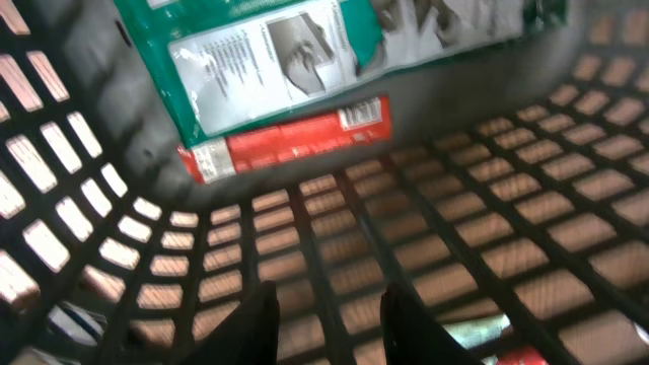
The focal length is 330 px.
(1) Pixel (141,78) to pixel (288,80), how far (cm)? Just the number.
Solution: 9.5
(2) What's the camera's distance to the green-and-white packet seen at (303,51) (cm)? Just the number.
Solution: 21.4
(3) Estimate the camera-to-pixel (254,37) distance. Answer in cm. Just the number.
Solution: 20.4
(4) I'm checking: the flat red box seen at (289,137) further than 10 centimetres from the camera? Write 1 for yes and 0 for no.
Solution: 1
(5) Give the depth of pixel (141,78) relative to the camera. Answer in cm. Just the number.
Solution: 21.1
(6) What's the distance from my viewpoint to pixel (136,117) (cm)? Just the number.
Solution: 22.0
